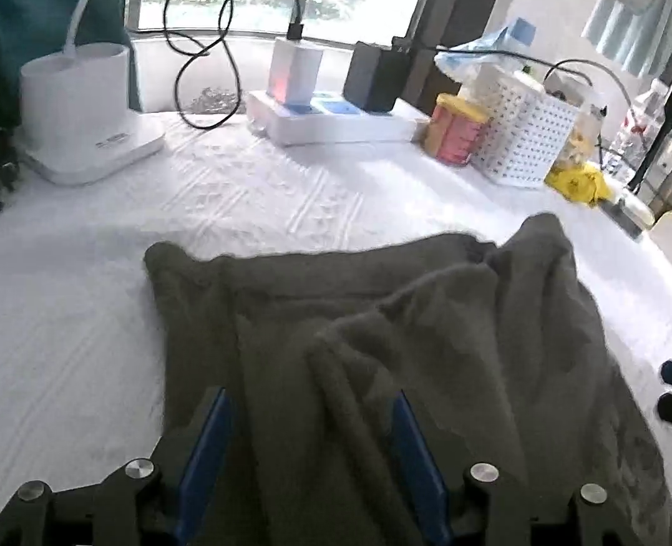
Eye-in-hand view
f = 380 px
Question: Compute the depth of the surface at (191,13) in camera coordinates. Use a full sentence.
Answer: In camera coordinates, the surface at (191,13) has a depth of 139 cm.

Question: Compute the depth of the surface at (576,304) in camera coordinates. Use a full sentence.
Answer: In camera coordinates, the surface at (576,304) has a depth of 19 cm.

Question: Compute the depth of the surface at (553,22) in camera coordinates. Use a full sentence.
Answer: In camera coordinates, the surface at (553,22) has a depth of 153 cm.

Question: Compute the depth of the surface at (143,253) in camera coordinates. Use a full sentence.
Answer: In camera coordinates, the surface at (143,253) has a depth of 18 cm.

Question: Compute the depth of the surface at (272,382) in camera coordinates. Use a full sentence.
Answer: In camera coordinates, the surface at (272,382) has a depth of 14 cm.

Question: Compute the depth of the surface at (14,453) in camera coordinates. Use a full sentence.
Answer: In camera coordinates, the surface at (14,453) has a depth of 9 cm.

